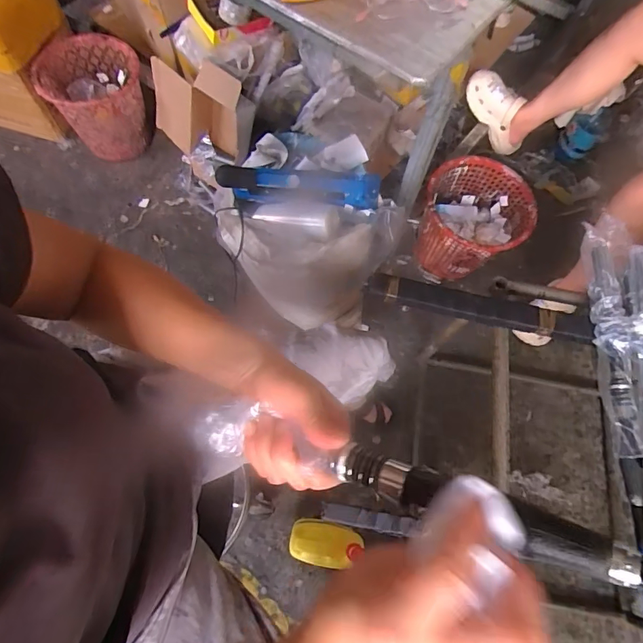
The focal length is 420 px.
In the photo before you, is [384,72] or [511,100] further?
[511,100]

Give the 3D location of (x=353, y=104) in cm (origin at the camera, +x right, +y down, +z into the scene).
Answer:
(8.9, -61.1, 118.0)

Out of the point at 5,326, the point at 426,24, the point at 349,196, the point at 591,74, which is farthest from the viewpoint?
the point at 591,74

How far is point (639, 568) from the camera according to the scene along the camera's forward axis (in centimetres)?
19.6

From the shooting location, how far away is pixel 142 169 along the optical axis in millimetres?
1350

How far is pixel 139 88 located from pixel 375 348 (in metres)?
1.119

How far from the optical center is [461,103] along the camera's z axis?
4.704 feet

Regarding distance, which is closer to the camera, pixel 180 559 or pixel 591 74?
pixel 180 559

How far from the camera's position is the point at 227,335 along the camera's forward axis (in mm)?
371

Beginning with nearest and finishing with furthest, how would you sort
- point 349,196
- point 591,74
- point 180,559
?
point 180,559 → point 349,196 → point 591,74

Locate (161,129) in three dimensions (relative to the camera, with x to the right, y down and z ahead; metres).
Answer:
(-0.499, -0.599, 1.308)

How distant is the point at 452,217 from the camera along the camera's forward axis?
1.150 m

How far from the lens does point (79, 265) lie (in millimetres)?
356

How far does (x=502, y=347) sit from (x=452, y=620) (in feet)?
1.815

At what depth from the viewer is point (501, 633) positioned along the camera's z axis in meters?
0.182

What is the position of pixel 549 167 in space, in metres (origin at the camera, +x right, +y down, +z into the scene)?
(0.778, -0.527, 1.436)

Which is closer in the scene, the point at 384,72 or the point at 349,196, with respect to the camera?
the point at 384,72

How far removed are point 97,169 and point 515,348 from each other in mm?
1413

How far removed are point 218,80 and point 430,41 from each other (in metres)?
0.772

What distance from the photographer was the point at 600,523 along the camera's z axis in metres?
1.044

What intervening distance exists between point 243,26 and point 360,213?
68.6 cm

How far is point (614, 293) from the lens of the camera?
2.145 feet

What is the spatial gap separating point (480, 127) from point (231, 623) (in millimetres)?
1352
